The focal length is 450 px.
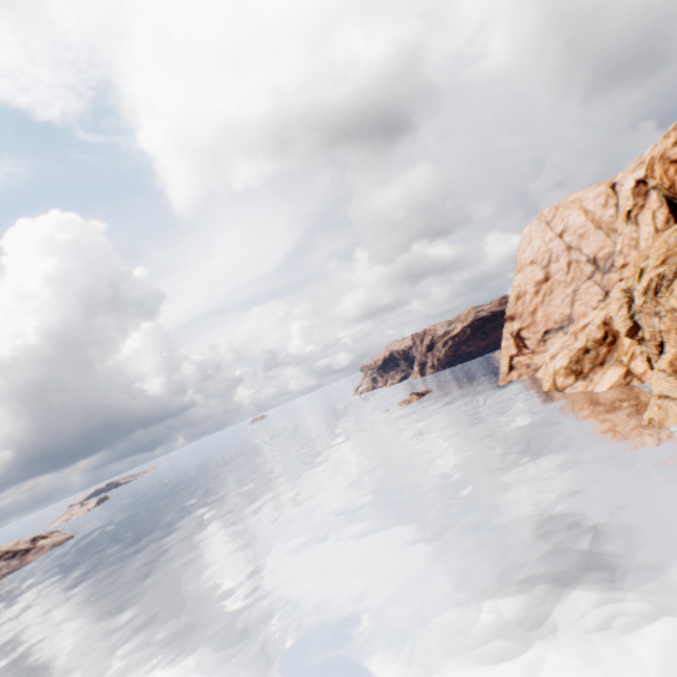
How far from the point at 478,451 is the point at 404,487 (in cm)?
975

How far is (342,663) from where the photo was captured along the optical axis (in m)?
24.8

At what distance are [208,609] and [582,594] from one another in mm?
30528

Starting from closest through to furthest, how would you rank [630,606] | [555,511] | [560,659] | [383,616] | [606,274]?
[560,659]
[630,606]
[383,616]
[555,511]
[606,274]

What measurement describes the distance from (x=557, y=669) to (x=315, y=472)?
60362 millimetres

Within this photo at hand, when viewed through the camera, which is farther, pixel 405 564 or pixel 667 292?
pixel 667 292

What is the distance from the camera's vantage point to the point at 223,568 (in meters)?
47.9

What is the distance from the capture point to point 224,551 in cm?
5370

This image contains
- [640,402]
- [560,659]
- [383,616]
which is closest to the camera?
[560,659]

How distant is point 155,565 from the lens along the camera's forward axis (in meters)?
59.8

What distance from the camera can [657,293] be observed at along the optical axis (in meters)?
42.5

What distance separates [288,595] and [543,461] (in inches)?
1000

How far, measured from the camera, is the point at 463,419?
7117 centimetres

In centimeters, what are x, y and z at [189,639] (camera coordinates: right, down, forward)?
(-1199, 2407, 3463)

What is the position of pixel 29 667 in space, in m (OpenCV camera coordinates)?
(-30.55, 32.54, 41.68)

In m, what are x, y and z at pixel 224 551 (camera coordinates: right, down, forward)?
(-14.07, 26.19, 53.70)

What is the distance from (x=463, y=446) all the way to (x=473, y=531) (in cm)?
2336

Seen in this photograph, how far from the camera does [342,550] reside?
40294 millimetres

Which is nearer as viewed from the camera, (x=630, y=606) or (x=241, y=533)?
(x=630, y=606)

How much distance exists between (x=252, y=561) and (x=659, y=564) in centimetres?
3614

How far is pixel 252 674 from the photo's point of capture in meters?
26.9

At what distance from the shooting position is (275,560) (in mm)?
44268
